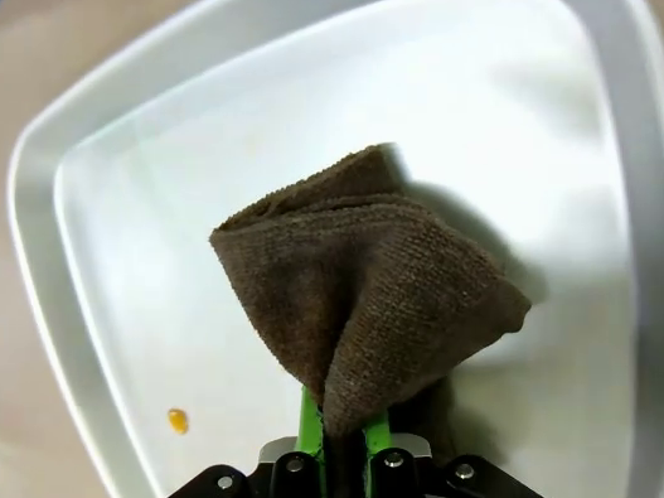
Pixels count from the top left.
Q1. Check if the tray floor at (213,353) is closer to camera than pixel (57,424). Answer yes or no.
A1. yes

Q2. Check if pixel (227,314) is closer to camera than the cloth at (364,290). Answer yes or no.
A2. no

Q3. Check if pixel (508,372) is closer to camera than pixel (209,373). Answer yes or no.
A3. yes

Q4. Check if pixel (401,341) is closer to camera than pixel (418,198). Answer yes or no.
A4. yes

Q5. how far is it the tray floor at (213,353) to the cloth at (364,290)
Reply in plain English.
A5. Somewhere around 11.0cm.

Q6. camera to pixel (171,318) distance pls
Reply in plain English.
A6. Maybe 20.7cm.

Q7. What's the distance between pixel (418,198) and pixel (227,314)? Reply in plain English.
A7. About 9.7cm apart.

Q8. Distance from pixel (57,424) to pixel (209,373)? Reply in plain English.
A8. About 22.2cm.

